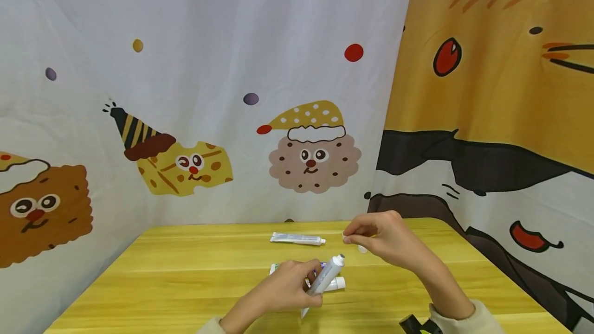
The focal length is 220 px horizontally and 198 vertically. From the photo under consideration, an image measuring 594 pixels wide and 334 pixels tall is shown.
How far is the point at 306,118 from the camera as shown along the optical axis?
56.6cm

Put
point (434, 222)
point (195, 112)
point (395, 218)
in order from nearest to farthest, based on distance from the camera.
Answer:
point (395, 218)
point (195, 112)
point (434, 222)

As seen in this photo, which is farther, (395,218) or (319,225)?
(319,225)

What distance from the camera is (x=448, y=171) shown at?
0.695 m

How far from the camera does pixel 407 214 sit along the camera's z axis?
2.372ft

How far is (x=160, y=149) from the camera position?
1.931 feet

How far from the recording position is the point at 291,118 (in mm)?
564

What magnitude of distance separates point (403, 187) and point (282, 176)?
1.334ft

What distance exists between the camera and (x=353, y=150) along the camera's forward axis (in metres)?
0.621

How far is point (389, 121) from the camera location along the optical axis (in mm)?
599

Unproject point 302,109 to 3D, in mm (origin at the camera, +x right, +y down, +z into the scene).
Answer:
(20, -164, 555)

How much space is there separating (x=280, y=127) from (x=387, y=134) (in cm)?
30.6

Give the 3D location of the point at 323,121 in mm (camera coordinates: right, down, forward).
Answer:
(74, -134, 572)

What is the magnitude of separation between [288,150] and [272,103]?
14.1cm

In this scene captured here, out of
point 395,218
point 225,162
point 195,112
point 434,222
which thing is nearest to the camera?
point 395,218

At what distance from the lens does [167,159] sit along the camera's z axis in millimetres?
606

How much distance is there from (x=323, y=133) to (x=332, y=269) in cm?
36.2

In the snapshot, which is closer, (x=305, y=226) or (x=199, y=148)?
(x=199, y=148)

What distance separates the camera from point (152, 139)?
0.576 m

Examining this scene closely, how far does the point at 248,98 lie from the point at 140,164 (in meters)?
0.375

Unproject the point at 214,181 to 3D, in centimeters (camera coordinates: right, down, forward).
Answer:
(-24.6, 4.8, 65.8)

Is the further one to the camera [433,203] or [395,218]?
[433,203]

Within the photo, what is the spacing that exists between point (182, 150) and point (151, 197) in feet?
0.690
